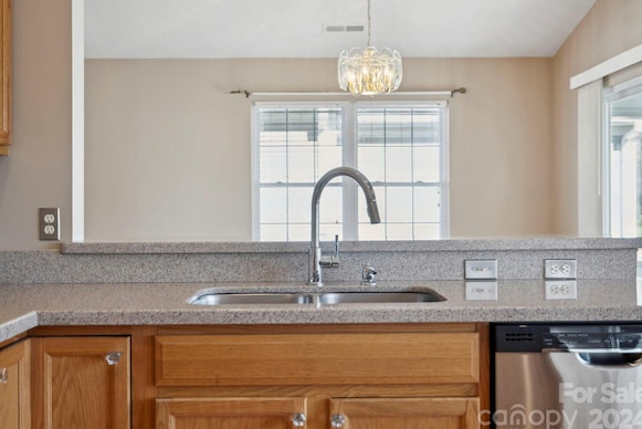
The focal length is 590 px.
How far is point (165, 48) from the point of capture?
539cm

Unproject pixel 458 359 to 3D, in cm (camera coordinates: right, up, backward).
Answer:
(33, -35, -141)

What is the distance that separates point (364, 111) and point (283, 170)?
963mm

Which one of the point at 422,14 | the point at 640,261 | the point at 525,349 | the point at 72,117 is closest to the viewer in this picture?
the point at 525,349

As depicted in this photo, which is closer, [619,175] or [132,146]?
[619,175]

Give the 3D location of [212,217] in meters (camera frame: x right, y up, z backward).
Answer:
(-1.03, -0.03, -5.58)

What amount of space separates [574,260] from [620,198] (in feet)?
10.1

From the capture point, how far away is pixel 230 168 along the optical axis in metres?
5.60

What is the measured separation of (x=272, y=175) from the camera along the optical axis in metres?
5.66

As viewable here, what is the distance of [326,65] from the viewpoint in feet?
18.4

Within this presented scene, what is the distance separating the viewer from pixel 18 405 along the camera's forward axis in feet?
4.43

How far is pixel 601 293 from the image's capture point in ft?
5.38

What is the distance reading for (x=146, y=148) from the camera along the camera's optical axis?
18.2 feet

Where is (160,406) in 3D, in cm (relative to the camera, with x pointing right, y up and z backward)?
(-38, -46, -140)

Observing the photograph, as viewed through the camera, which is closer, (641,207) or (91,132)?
(641,207)

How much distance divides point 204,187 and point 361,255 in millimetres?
3852

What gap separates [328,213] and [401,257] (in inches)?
145

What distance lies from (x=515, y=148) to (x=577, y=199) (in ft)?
2.66

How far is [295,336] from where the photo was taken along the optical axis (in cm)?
141

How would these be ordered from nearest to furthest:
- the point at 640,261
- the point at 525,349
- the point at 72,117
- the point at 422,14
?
the point at 525,349, the point at 72,117, the point at 640,261, the point at 422,14

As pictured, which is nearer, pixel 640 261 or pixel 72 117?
pixel 72 117

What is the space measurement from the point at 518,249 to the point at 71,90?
1.55 m

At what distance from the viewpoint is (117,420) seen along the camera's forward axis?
4.61ft
